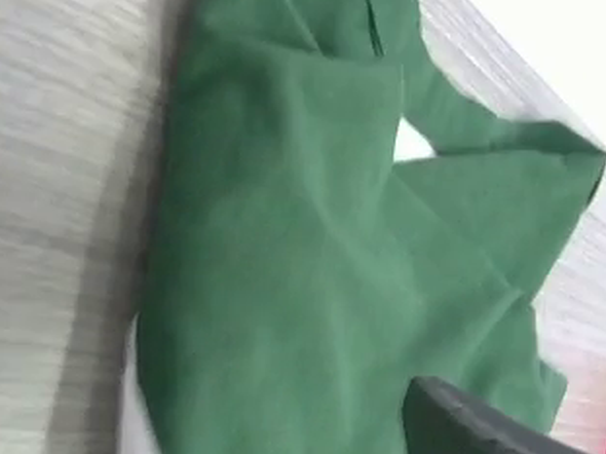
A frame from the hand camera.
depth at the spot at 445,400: 13 cm.
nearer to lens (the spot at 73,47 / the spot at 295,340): The spot at 73,47.
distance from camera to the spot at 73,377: 17 cm.
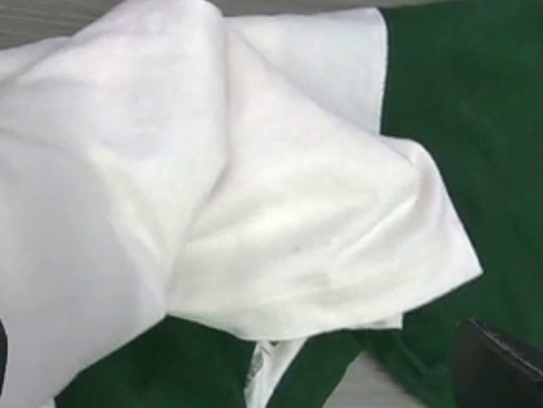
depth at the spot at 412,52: 38 cm.
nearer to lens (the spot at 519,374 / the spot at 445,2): The spot at 519,374.
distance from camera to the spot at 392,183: 32 cm.
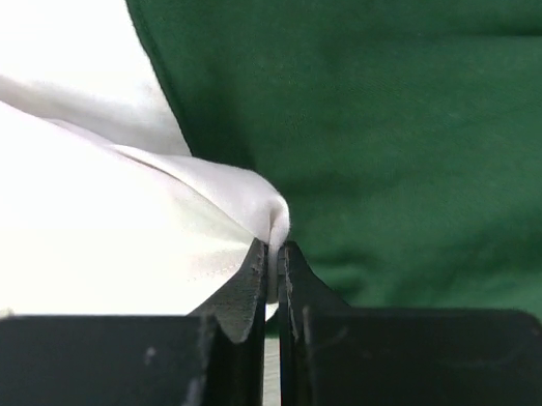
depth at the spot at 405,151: 16 cm.
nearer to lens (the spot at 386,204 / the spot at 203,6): The spot at 203,6.
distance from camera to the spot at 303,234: 18 cm.
